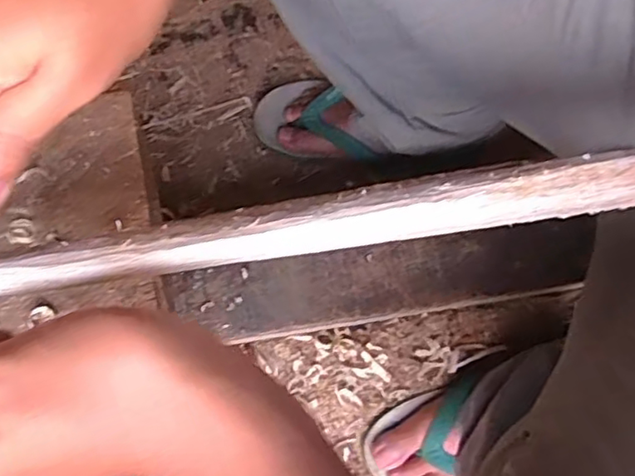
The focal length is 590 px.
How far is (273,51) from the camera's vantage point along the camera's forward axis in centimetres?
72.9

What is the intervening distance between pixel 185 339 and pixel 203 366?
0.035 feet

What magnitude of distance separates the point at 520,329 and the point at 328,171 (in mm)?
262

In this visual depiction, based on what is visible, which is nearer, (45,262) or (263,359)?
(45,262)

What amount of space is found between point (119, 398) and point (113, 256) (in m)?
0.064

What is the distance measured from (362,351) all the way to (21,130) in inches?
17.82

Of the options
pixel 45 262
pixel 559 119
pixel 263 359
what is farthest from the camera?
pixel 263 359

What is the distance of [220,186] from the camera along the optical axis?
2.158 feet

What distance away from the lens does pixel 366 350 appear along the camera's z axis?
0.597 meters

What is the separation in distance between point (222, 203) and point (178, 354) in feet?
1.595

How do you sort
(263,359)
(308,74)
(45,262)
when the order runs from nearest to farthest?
(45,262) < (263,359) < (308,74)

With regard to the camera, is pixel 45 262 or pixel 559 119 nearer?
pixel 45 262

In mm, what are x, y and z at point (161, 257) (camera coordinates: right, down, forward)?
(-59, 7, 212)

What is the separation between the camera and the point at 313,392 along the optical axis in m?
0.587

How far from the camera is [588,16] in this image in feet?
1.342

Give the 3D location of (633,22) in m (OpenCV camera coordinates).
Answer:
(0.199, -0.138, 0.414)

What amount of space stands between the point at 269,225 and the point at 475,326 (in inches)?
18.15

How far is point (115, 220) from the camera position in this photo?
1.098 ft

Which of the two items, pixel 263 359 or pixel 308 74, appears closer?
pixel 263 359

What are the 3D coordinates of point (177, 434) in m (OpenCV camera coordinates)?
(-0.041, 0.056, 0.166)

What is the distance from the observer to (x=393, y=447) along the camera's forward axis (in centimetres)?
58.7

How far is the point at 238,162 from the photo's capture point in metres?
0.671

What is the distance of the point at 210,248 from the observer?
21.7 centimetres
